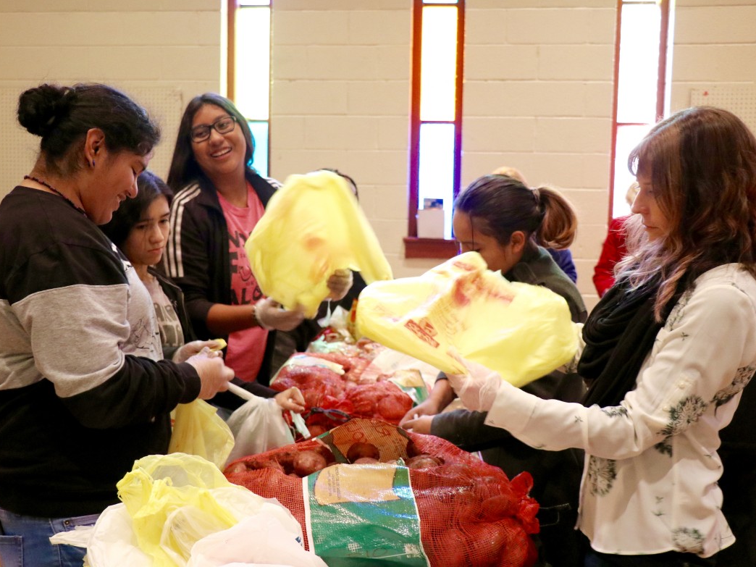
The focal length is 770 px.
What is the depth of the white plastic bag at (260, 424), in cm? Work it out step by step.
Endpoints: (230, 384), (230, 463)
Actual span ≈ 19.0 cm
Span in the image = 463 - 384 = 79 px
Distance from the camera = focal length · actual span / span in the image = 770 · 19.0 / 79 = 185.2 cm
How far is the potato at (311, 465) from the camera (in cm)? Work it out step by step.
Endpoints: (292, 463), (327, 463)
Actual span ≈ 7.4 cm
Span in the image = 327 - 292 = 35 px
Distance from the camera = focal length · actual span / span in the image = 770 · 7.4 / 35 = 162.8 cm
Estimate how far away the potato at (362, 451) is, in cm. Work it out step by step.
Endpoints: (345, 454), (379, 452)
Actual span ≈ 7.3 cm
Span in the image = √((379 - 345)² + (454 - 452)²) = 34 px
Distance from the camera = focal length · actual span / span in the image = 770 · 7.3 / 34 = 165.3 cm
